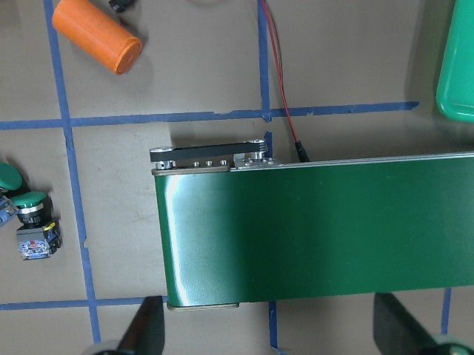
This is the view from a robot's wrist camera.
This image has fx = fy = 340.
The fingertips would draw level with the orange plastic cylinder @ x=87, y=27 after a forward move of 21 cm.
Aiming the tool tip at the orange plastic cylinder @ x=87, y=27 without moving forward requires 17 cm left and 19 cm up.
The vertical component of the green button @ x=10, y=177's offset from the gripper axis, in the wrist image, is 3 cm up.
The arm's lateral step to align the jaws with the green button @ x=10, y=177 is 28 cm left.
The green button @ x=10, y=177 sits 40 cm from the camera.
